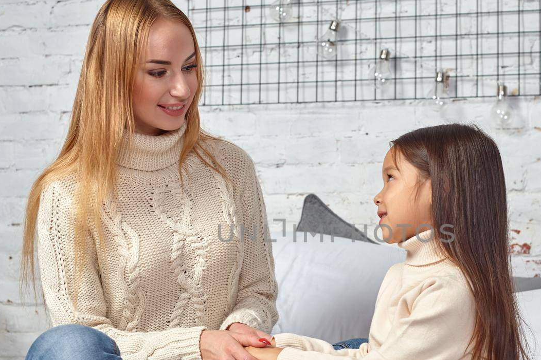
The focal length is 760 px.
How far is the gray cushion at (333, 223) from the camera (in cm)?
205.5
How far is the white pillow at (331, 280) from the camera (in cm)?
180.7
